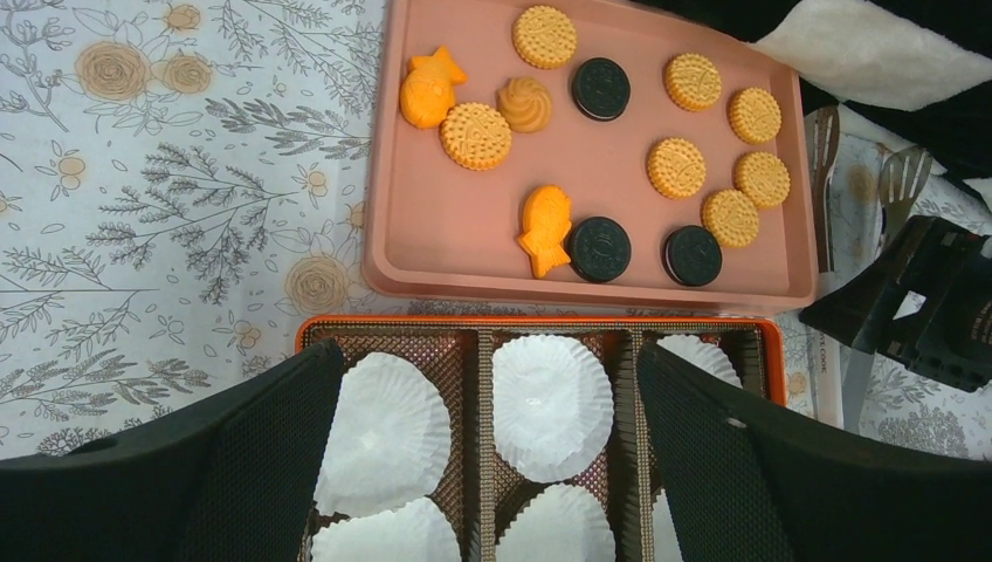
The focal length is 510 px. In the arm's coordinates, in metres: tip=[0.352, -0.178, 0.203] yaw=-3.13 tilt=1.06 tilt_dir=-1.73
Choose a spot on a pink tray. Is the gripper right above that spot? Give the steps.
Pink tray: at (442, 251)
Going straight down, the gripper lands at: (412, 361)
Offset right in the image ≈ 0.017 m
Offset up in the image ≈ 0.072 m
Image right, in the arm's axes = (cos(yaw), sin(yaw)) = (cos(-3.13), sin(-3.13)) = (-1.000, -0.012)
Image up, in the arm's axes = (-sin(yaw), cos(yaw)) = (0.012, -1.000)
Move = offset right × image right + offset up × image up = 0.017 × (-1.000, -0.012) + 0.072 × (0.012, -1.000) = (-0.016, -0.072) m
Goal = tip + move = (0.352, -0.178) + (-0.016, -0.072) = (0.336, -0.250) m
Length of the move = √((-0.016)² + (-0.072)²) = 0.074 m
Lined up (within 0.02 m)? 0.074 ≥ 0.02, so no
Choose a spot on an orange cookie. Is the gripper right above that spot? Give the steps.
Orange cookie: at (690, 70)
Going straight down, the gripper lands at: (412, 361)
Offset right in the image ≈ 0.210 m
Offset up in the image ≈ 0.229 m
Image right, in the arm's axes = (cos(yaw), sin(yaw)) = (cos(-3.13), sin(-3.13)) = (-1.000, -0.012)
Image up, in the arm's axes = (-sin(yaw), cos(yaw)) = (0.012, -1.000)
Move = offset right × image right + offset up × image up = 0.210 × (-1.000, -0.012) + 0.229 × (0.012, -1.000) = (-0.207, -0.232) m
Goal = tip + move = (0.352, -0.178) + (-0.207, -0.232) = (0.145, -0.410) m
Length of the move = √((-0.207)² + (-0.232)²) = 0.311 m
Lined up (within 0.02 m)? 0.311 ≥ 0.02, so no
